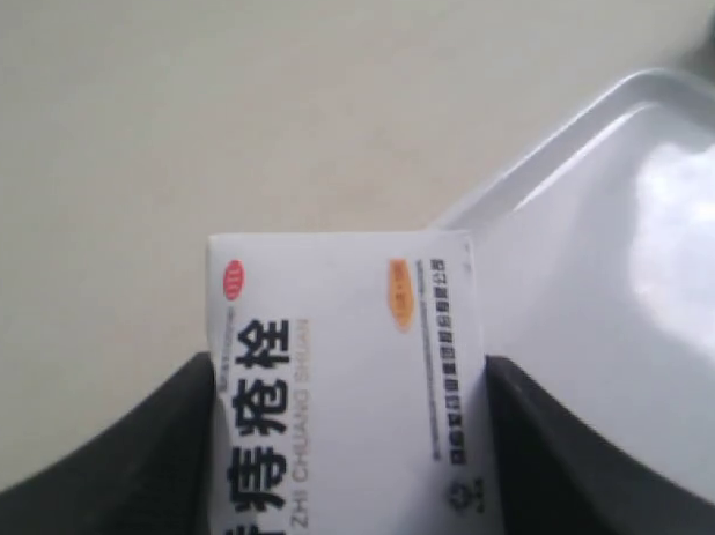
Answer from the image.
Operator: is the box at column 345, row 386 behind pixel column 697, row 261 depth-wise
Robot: No
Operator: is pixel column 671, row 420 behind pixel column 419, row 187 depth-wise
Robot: No
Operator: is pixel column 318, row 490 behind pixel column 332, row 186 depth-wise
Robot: No
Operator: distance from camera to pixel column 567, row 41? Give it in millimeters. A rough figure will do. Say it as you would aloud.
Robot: Three hundred forty millimetres
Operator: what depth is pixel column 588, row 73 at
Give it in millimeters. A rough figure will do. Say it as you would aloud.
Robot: Three hundred twenty-two millimetres
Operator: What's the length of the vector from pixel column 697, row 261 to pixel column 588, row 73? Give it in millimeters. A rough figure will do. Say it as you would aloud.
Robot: One hundred thirty-one millimetres
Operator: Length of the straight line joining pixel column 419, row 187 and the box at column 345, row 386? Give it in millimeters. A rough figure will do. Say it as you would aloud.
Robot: One hundred eighty-one millimetres
